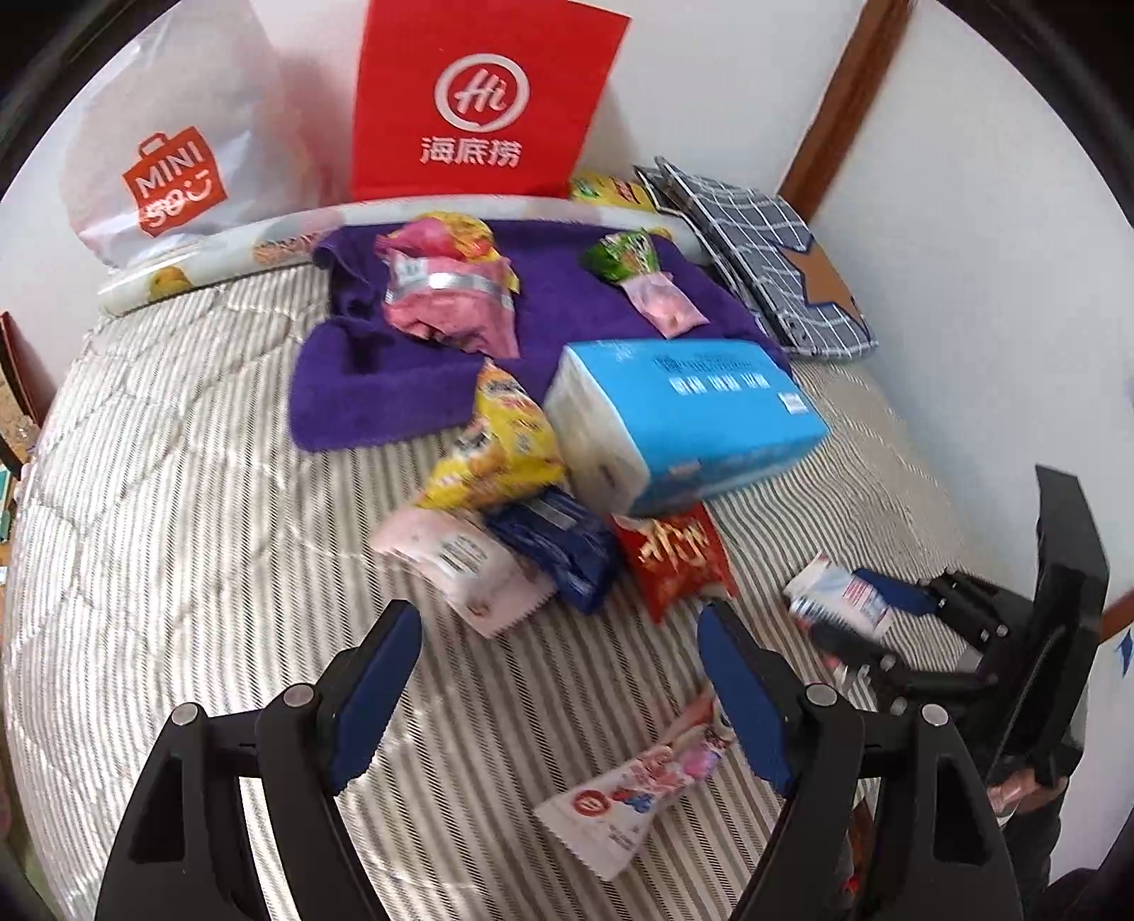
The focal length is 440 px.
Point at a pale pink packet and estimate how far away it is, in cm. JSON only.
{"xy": [486, 583], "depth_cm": 17.3}
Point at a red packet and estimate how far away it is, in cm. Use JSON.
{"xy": [675, 555], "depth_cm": 19.2}
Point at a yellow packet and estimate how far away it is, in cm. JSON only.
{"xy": [505, 455], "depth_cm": 16.6}
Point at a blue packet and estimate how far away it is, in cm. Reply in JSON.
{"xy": [553, 529], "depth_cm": 19.3}
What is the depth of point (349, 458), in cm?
20.9
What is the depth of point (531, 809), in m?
0.139
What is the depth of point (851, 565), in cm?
25.6
